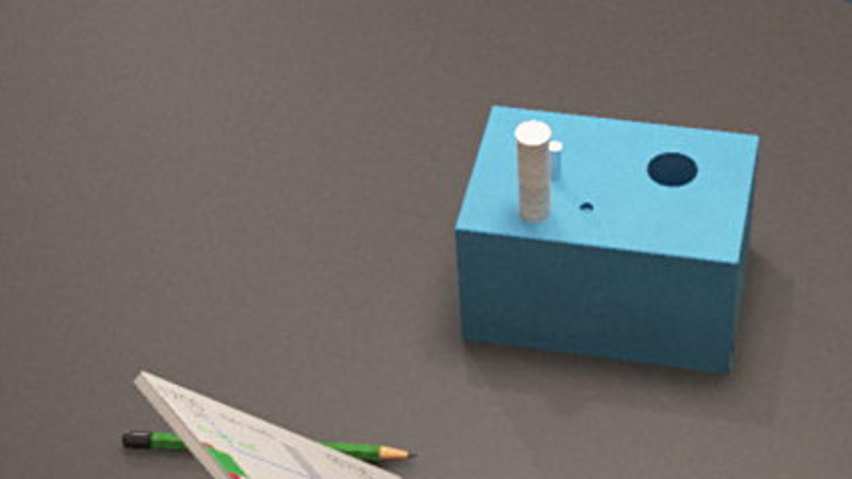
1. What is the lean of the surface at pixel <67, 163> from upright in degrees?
90°
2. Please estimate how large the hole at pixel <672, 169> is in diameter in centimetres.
2 centimetres
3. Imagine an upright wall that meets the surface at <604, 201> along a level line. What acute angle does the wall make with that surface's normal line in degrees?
1°
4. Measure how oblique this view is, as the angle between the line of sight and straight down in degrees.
45°
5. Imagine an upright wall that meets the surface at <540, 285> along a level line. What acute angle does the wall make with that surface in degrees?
0°
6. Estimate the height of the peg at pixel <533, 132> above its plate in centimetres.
4 centimetres
